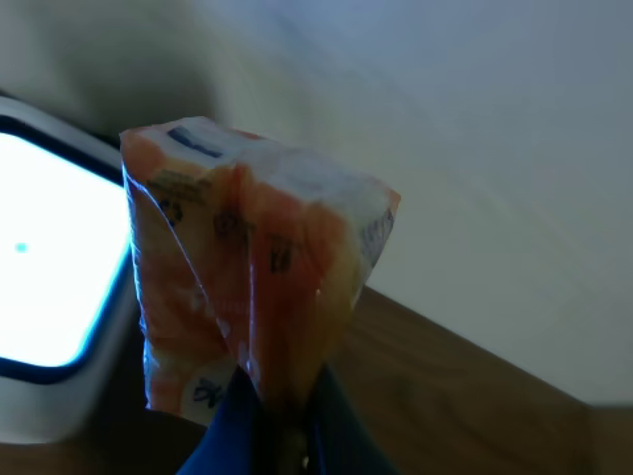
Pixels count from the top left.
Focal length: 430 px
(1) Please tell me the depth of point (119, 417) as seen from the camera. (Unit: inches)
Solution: It's about 8.7 in away.
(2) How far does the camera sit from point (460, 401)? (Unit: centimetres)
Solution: Roughly 46.2 cm.
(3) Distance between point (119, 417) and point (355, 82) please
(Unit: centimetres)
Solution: 21.0 cm
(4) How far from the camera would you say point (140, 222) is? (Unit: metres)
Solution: Estimated at 0.087 m.
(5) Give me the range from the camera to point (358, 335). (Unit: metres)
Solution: Its depth is about 0.377 m.
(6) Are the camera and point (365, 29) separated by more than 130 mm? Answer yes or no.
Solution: Yes.
